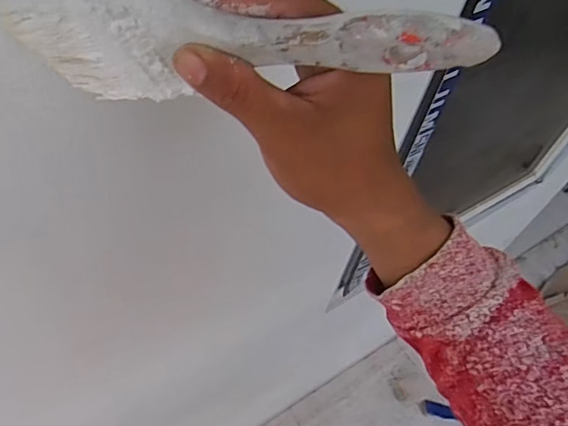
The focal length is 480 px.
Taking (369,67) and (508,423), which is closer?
(369,67)

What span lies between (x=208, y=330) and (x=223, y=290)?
0.482ft

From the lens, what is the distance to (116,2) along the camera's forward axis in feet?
0.611

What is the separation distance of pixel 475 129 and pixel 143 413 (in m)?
1.343

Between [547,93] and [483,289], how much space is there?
98.0 centimetres

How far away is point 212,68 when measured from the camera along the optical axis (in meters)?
0.200

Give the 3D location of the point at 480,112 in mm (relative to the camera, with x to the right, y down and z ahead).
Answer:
(447, -239, 1151)

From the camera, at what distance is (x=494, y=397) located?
0.841 feet

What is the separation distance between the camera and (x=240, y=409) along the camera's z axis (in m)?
1.729

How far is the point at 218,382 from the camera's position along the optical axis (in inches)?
67.85

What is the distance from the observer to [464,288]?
0.798 feet

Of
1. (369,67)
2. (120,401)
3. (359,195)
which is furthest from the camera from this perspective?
(120,401)

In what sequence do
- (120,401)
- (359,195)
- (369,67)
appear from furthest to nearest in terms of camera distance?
1. (120,401)
2. (359,195)
3. (369,67)

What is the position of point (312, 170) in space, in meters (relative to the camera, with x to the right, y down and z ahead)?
(0.012, -0.020, 0.222)

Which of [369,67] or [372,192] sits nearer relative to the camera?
[369,67]

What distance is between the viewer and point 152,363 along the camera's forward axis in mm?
1665

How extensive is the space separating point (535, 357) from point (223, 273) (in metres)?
1.516

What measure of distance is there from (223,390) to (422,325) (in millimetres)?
1595

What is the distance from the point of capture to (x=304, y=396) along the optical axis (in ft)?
5.730

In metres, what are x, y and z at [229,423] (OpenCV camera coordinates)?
(-0.195, 0.708, 1.717)

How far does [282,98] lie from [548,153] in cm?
109.6

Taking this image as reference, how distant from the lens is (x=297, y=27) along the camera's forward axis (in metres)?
0.186

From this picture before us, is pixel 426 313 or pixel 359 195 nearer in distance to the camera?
pixel 359 195
